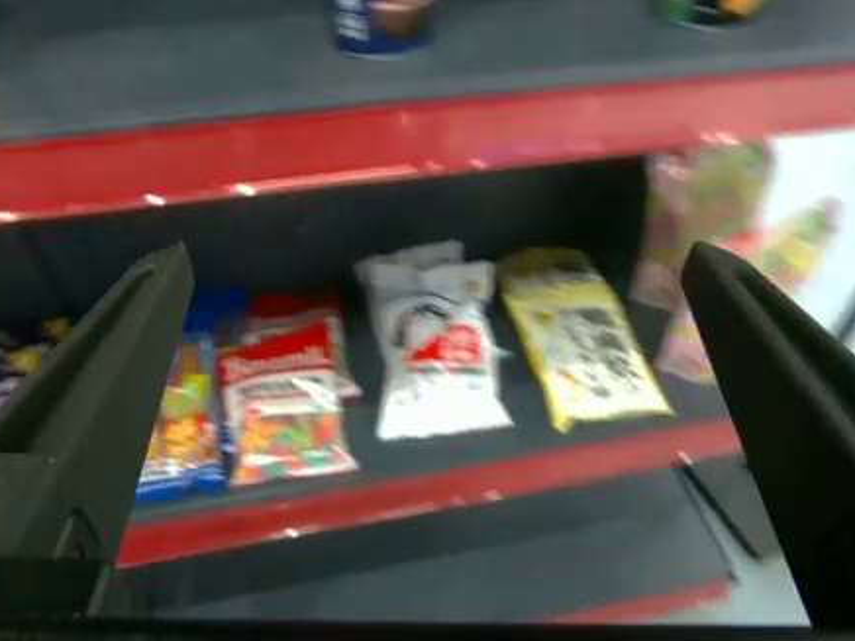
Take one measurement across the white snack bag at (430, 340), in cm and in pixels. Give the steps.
Actual size ~ 13.6 cm
Endpoints: (378, 347), (491, 333)
Size in pixels = sqrt((491 - 378)**2 + (347 - 333)**2) = 114 px
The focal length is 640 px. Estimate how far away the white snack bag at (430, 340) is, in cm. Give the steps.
Distance = focal length * actual size / size in pixels = 640 * 13.6 / 114 = 76.4 cm
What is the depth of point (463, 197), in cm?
82.5
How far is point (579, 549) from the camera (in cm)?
106.9
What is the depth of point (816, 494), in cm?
8.1
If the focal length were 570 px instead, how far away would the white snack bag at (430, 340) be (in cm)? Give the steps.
Distance = focal length * actual size / size in pixels = 570 * 13.6 / 114 = 68.0 cm
